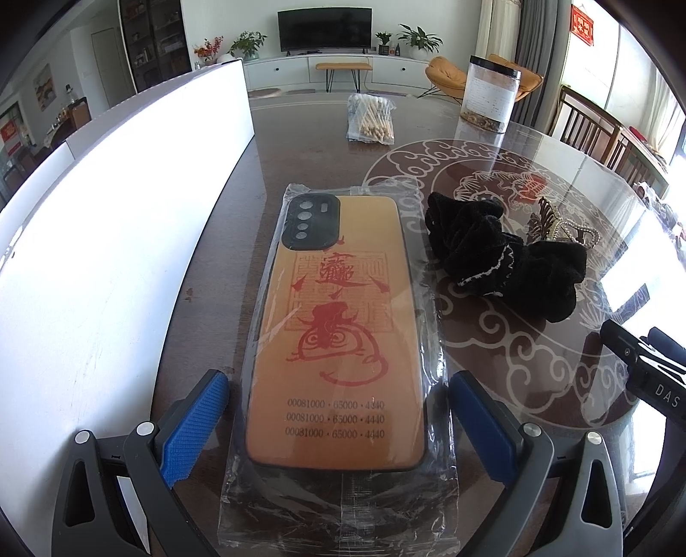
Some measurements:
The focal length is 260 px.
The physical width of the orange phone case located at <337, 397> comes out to 2.7 inches.
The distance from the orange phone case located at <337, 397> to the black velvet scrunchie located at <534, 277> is 4.5 inches.
